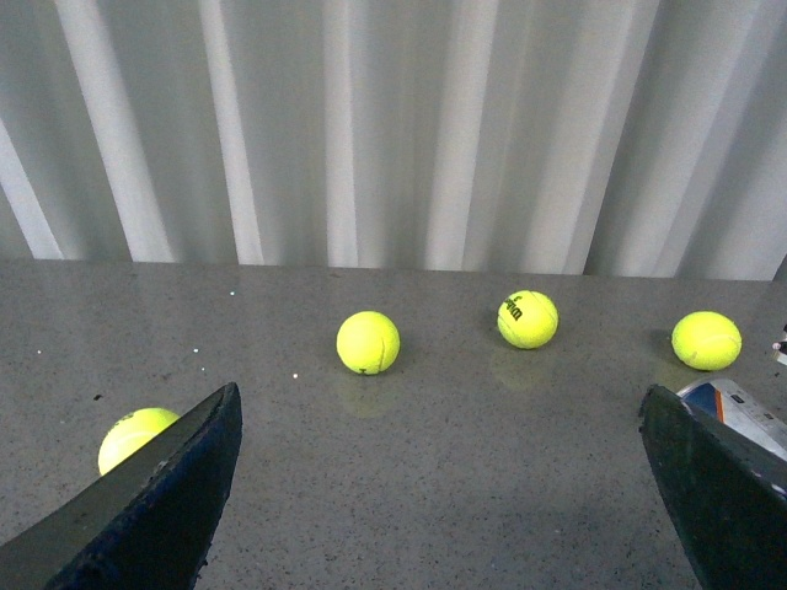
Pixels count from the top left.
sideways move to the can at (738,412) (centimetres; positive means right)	+28.1
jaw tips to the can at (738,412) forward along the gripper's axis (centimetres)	22.8
